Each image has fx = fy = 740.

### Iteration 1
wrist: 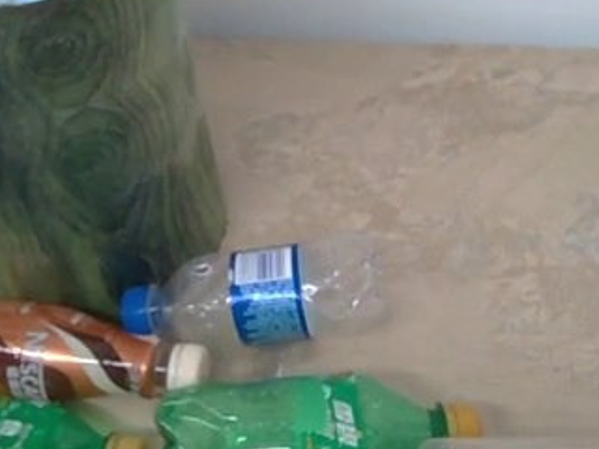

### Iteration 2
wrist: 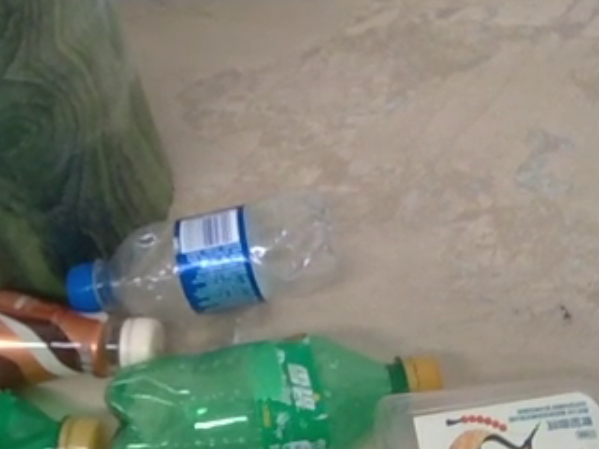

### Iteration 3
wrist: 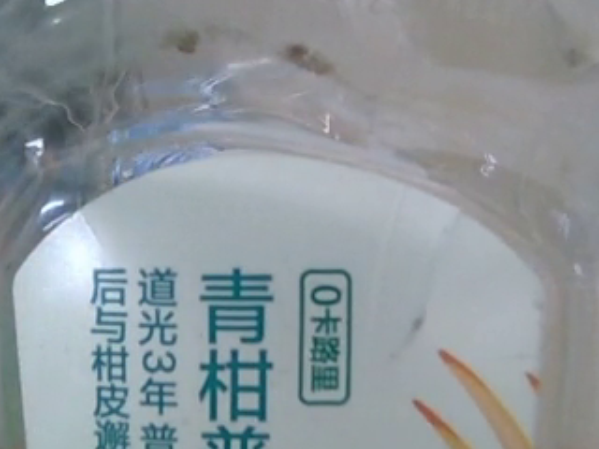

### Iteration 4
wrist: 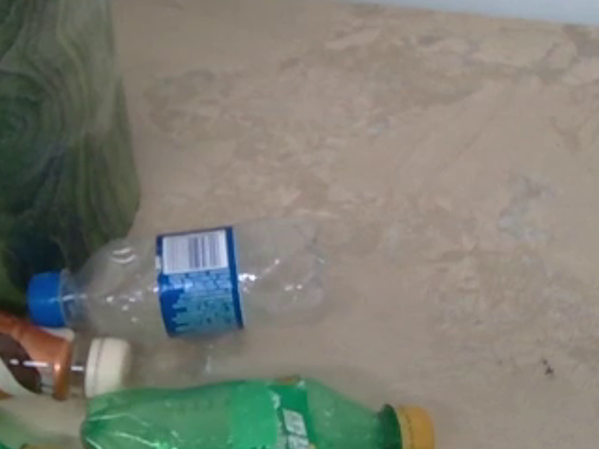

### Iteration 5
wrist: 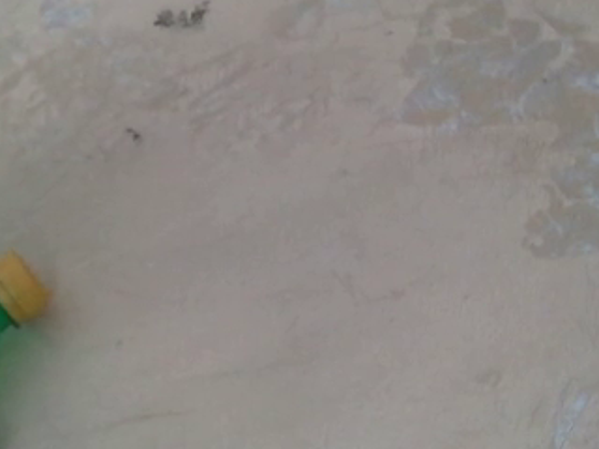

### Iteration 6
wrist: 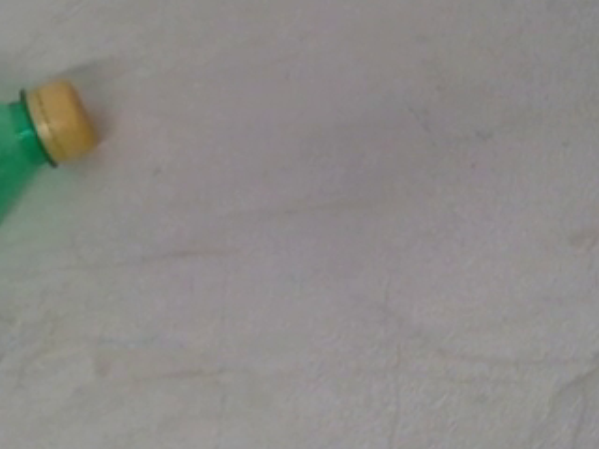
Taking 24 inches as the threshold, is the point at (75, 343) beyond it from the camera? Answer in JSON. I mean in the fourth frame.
{"result": false}
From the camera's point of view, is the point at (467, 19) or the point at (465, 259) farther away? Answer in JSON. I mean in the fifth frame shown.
{"result": "point at (467, 19)"}
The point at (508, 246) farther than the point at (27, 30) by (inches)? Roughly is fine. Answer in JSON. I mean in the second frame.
{"result_in": 4}
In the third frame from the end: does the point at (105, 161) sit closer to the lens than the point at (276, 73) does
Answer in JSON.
{"result": true}
